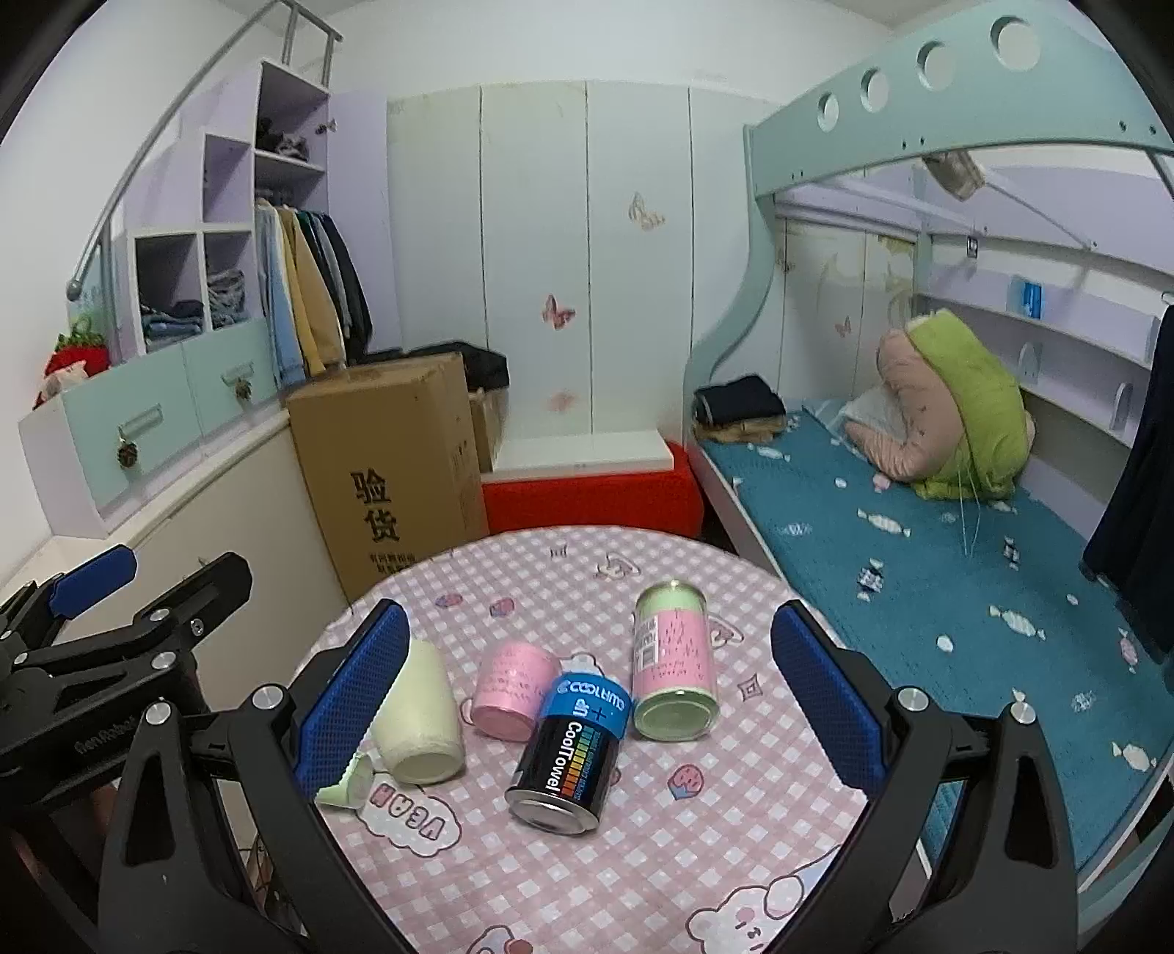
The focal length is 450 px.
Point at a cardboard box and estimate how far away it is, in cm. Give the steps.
Pixel: (486, 405)
Endpoints: (488, 392), (488, 472)
Size in pixels = 472 − 392 = 80 px
True size ≈ 28.3 cm
Depth = focal length × true size / size in pixels = 450 × 28.3 / 80 = 159.2 cm
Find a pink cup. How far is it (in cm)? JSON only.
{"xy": [515, 677], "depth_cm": 32.9}
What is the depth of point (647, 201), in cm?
147.1
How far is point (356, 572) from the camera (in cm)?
125.3
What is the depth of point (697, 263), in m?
1.583
